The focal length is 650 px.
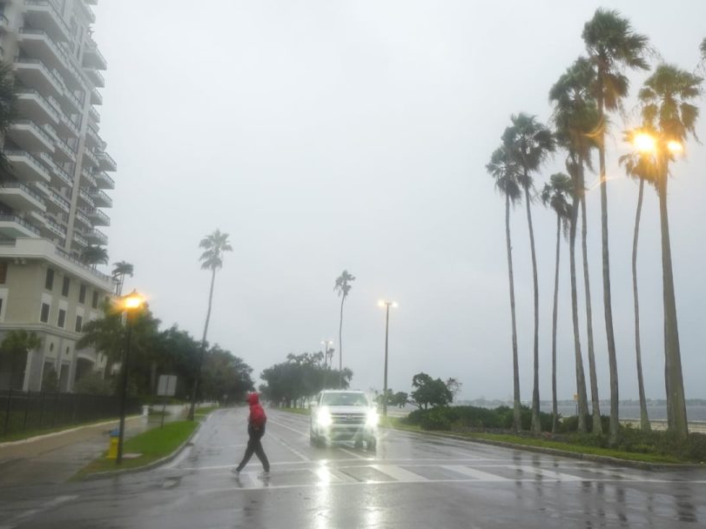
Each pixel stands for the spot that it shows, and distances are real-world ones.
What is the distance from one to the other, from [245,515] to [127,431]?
2316 centimetres

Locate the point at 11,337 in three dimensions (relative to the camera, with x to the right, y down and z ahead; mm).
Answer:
(-22733, 4849, 43486)

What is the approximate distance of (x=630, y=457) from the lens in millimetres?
19557

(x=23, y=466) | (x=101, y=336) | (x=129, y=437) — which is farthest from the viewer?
(x=101, y=336)

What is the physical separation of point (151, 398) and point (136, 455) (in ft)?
180

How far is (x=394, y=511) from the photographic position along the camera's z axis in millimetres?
9254

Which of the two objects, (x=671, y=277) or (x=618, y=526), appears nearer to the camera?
(x=618, y=526)

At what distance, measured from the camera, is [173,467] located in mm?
15839

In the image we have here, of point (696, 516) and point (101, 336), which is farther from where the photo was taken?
point (101, 336)

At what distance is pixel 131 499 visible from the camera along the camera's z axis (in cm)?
1053

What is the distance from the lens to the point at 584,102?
28.2 meters

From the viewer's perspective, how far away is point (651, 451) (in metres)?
21.2

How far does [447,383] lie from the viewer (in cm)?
4580

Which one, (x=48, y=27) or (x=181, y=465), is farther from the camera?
(x=48, y=27)

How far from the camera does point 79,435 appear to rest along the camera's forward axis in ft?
83.4

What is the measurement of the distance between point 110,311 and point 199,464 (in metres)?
36.0

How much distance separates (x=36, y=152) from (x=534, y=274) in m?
42.2

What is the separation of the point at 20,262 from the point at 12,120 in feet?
94.6

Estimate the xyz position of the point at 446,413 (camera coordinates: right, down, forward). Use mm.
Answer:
(5508, 8820, 38372)

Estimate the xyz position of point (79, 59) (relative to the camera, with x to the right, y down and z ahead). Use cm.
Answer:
(-2647, -1985, 6317)

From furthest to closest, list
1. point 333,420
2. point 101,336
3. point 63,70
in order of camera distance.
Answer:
point 63,70
point 101,336
point 333,420

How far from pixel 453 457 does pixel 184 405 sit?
66186 mm

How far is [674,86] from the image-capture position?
2472 centimetres
